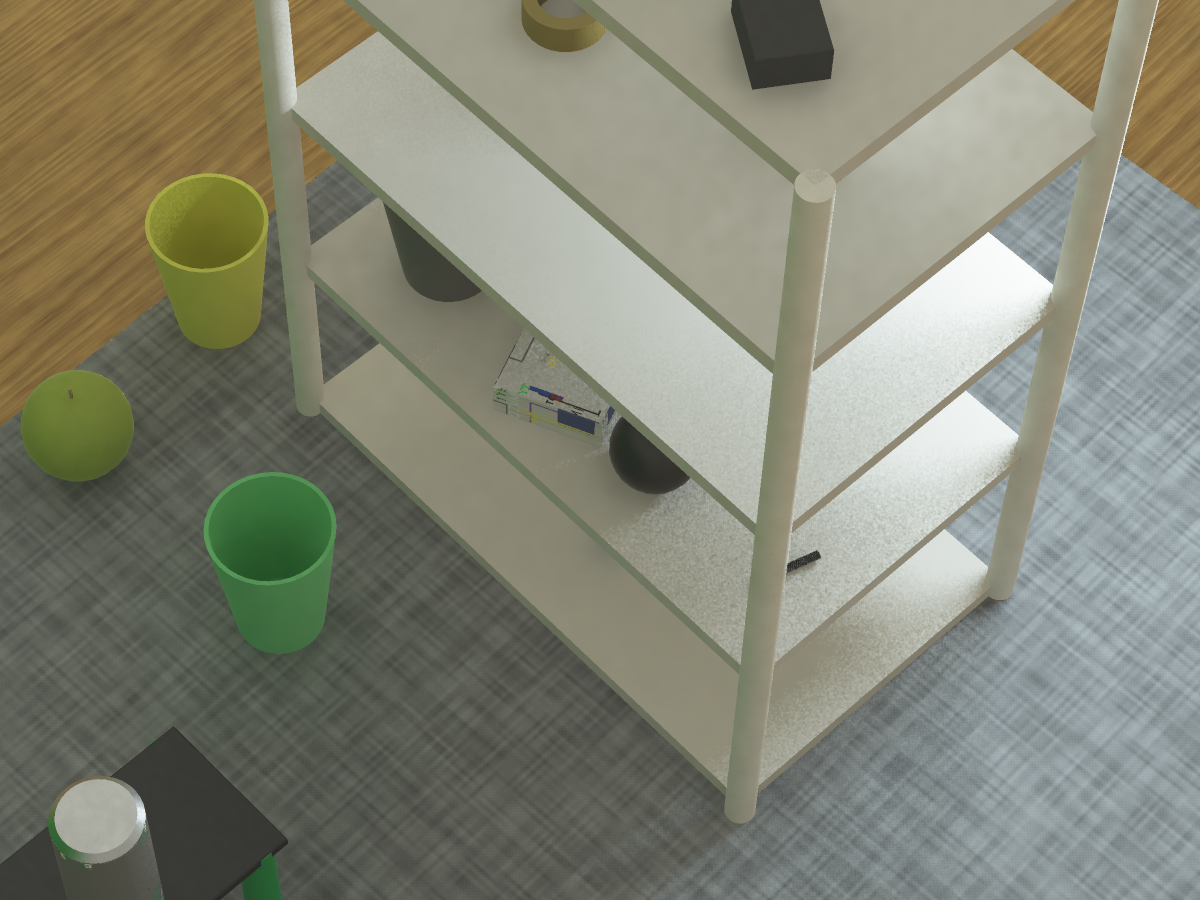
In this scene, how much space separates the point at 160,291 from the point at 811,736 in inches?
44.41

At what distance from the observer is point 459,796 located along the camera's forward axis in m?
2.13

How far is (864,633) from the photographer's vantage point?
2.19 meters

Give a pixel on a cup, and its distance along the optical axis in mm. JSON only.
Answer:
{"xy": [273, 547], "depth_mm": 2188}

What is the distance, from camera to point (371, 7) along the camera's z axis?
6.035 feet

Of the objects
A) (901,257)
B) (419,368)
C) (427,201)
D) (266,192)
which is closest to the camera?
(901,257)

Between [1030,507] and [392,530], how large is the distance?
0.43 metres

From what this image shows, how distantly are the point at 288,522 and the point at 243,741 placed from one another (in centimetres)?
14.5

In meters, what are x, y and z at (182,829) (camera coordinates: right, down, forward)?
(-0.246, 0.223, 1.953)

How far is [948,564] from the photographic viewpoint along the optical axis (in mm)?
2219

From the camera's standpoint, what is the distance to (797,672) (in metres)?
2.17

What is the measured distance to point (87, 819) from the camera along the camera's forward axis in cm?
180.7

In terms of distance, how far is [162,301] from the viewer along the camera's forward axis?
233.8 centimetres

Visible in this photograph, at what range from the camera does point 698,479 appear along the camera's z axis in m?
1.88

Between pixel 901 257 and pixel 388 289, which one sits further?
pixel 388 289

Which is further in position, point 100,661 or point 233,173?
point 233,173

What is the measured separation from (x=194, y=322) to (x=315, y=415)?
10.5 cm

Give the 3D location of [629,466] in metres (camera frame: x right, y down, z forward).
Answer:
(0.018, 0.010, 2.018)
